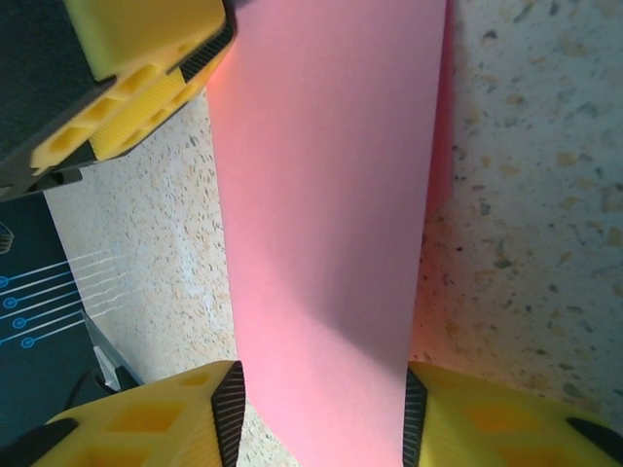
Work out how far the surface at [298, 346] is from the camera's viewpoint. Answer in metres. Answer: 0.146 metres
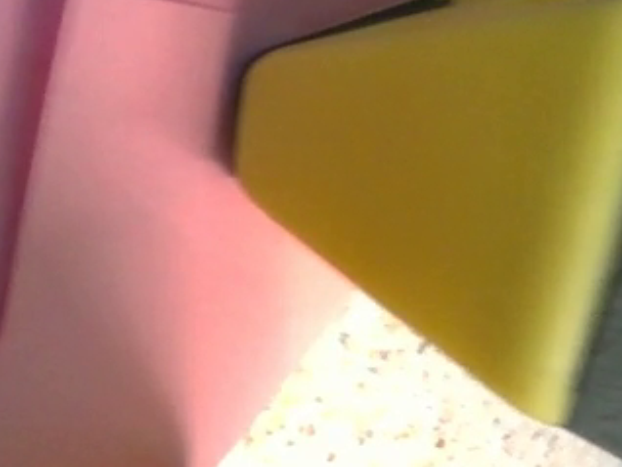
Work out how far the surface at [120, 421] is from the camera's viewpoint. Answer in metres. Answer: 0.084 metres
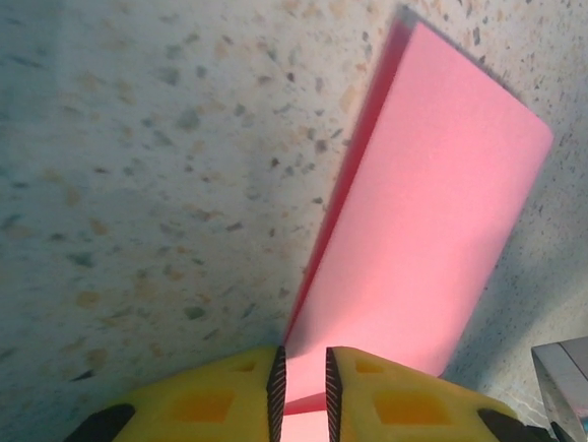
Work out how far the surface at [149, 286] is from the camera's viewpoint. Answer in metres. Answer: 0.066 metres
